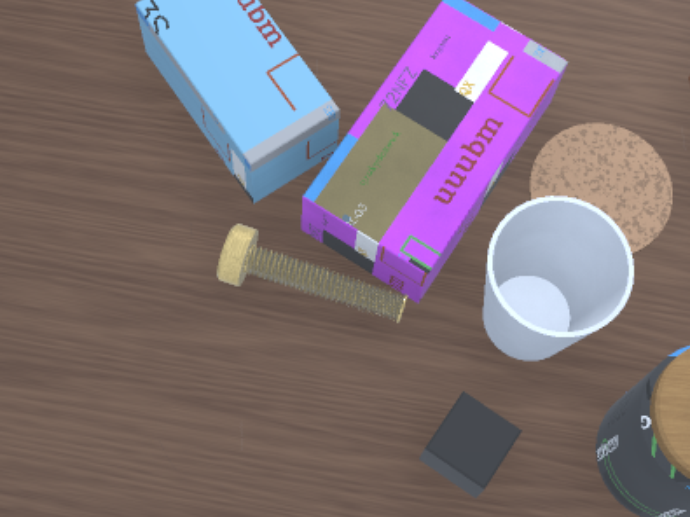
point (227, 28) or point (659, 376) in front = point (659, 376)
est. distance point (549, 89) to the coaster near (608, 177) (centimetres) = 8.5
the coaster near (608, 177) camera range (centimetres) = 89.0
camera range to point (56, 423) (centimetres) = 83.1
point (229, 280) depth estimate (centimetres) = 83.9
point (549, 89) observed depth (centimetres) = 84.3
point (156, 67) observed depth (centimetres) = 90.6
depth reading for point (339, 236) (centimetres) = 83.8
